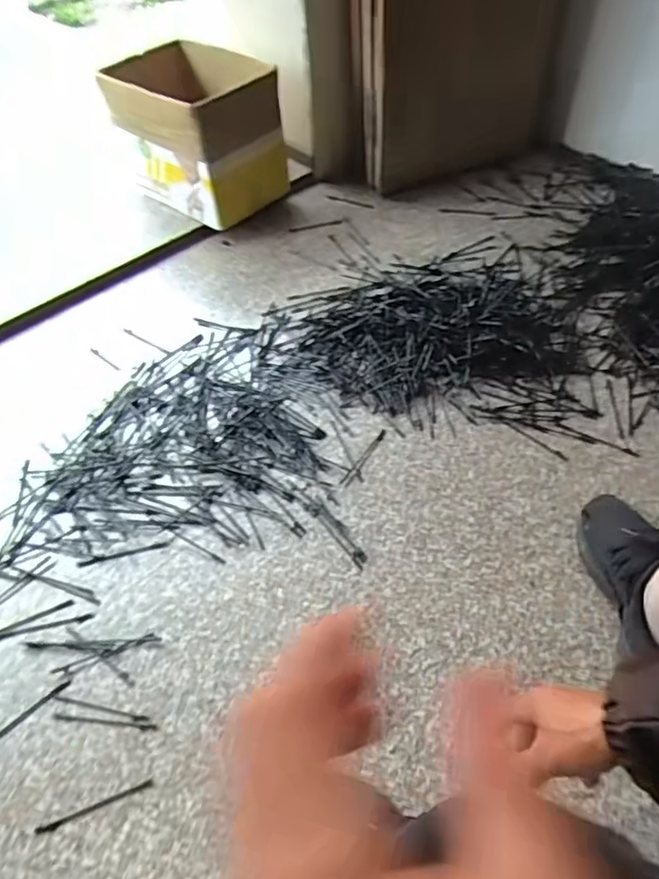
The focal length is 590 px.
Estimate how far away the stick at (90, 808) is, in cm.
59.2
